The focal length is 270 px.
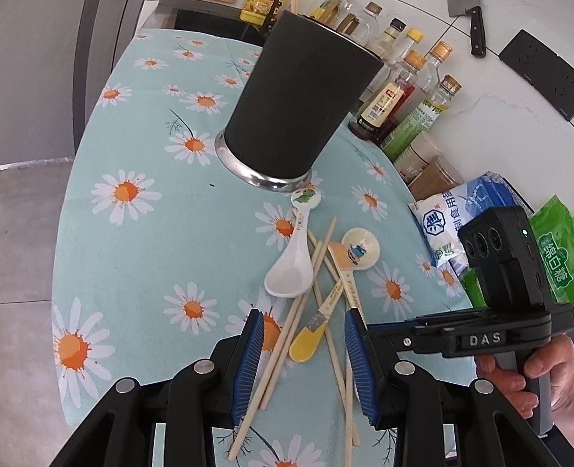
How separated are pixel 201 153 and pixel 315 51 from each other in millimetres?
153

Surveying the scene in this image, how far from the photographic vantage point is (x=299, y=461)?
13.1 centimetres

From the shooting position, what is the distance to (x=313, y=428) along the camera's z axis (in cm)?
15.1

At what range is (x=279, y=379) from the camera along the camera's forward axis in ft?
0.545

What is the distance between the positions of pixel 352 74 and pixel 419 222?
0.849 ft

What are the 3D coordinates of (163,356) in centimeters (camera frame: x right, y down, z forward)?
(-7.8, 7.5, 14.3)

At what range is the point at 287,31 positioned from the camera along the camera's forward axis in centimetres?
17.6

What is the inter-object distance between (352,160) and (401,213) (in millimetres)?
110

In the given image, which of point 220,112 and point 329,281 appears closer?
point 329,281

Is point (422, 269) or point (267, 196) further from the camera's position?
point (422, 269)

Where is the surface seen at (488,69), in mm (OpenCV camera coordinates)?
(350, -303, 316)

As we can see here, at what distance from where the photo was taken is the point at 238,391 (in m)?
0.073

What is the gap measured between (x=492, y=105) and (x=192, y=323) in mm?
527

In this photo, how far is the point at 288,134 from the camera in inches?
9.30

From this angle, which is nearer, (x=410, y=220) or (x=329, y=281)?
(x=329, y=281)

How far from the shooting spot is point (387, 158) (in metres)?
0.456

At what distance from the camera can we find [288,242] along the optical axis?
0.246 meters

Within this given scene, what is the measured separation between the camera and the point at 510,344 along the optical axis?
108 millimetres

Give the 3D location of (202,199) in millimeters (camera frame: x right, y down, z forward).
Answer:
(-75, -30, 231)

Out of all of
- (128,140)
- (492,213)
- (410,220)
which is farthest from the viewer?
(410,220)

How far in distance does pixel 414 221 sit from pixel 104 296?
39.6 centimetres

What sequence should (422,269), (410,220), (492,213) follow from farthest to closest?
1. (410,220)
2. (422,269)
3. (492,213)

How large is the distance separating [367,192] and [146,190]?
0.915 ft
